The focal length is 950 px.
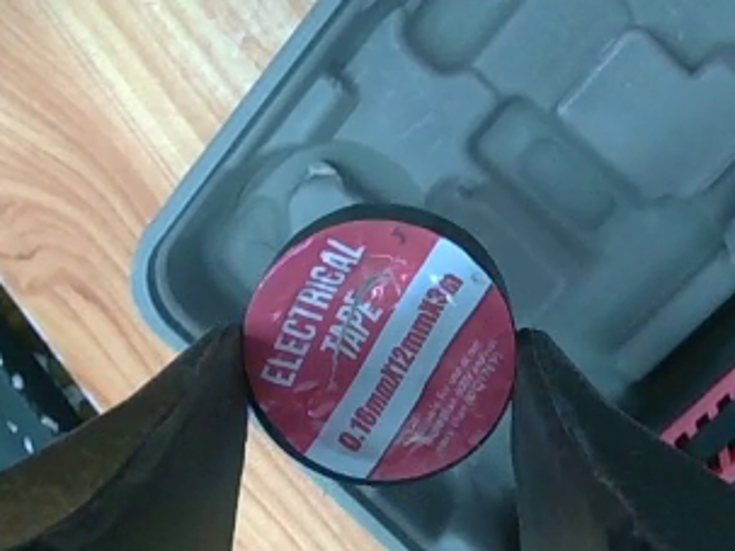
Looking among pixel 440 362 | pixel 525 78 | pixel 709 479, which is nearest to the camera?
pixel 709 479

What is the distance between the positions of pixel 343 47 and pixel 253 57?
0.098ft

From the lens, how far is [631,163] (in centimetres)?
15.4

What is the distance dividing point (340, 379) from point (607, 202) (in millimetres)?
62

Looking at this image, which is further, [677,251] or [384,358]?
[677,251]

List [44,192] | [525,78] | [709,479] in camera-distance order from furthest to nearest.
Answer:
[44,192]
[525,78]
[709,479]

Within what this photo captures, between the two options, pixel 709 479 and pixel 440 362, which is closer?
pixel 709 479

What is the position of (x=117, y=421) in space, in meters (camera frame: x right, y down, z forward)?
(-0.027, 0.016, 0.105)

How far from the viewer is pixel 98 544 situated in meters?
0.076

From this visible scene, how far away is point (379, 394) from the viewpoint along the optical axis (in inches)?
5.46

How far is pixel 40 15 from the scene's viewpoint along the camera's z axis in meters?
0.201

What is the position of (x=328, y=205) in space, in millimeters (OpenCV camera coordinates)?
(-7, -13, 177)

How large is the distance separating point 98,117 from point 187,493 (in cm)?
12.1

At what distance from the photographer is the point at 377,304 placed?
135 mm

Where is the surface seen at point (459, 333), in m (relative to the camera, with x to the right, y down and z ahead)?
(0.013, 0.008, 0.135)

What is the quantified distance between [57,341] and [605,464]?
0.162 metres

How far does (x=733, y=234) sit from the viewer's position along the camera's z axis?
154 mm

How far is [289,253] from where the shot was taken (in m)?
0.136

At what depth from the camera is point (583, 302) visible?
0.173 metres

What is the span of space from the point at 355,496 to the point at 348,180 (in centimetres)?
6.0

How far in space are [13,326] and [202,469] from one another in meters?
0.135

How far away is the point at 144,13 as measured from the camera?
193 mm

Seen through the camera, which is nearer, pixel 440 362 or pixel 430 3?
pixel 440 362
